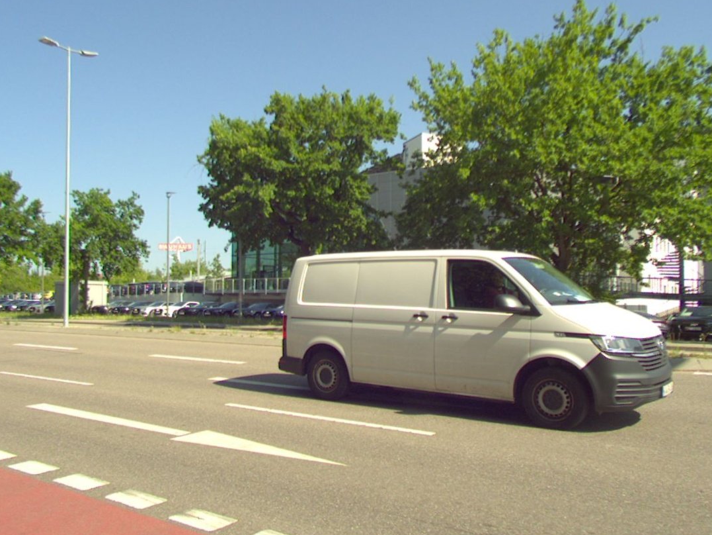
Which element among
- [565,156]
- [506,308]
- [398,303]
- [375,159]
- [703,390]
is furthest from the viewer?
[375,159]

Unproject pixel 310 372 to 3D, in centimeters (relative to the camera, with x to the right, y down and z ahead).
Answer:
(-61, 137, 878)

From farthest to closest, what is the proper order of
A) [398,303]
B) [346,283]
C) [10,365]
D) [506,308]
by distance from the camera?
[10,365]
[346,283]
[398,303]
[506,308]

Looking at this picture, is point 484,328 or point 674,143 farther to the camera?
point 674,143

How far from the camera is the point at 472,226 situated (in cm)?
2630

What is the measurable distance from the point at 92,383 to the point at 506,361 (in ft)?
22.7

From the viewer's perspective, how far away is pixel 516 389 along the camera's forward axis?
7.14 meters

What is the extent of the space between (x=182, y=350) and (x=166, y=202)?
28838 millimetres

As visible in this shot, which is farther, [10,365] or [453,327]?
[10,365]

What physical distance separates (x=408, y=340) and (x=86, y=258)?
39.1m

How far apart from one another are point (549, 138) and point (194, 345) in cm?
1310

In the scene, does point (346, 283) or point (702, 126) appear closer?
point (346, 283)

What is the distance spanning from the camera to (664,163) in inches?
948

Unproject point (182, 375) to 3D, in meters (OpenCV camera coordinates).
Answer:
(-3.15, 1.90, 11.71)

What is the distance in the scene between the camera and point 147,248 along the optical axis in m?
45.6

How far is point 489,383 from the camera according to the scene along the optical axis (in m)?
7.41

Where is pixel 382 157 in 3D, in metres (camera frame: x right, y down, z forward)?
(1.20, -5.01, 31.30)

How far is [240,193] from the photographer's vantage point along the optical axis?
28.2 metres

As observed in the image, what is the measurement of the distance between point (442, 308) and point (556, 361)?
201 centimetres

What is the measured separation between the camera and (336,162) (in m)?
28.9

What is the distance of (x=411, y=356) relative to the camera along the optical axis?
7.89m

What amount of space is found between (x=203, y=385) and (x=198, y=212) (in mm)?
20841

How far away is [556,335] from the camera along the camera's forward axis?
715cm
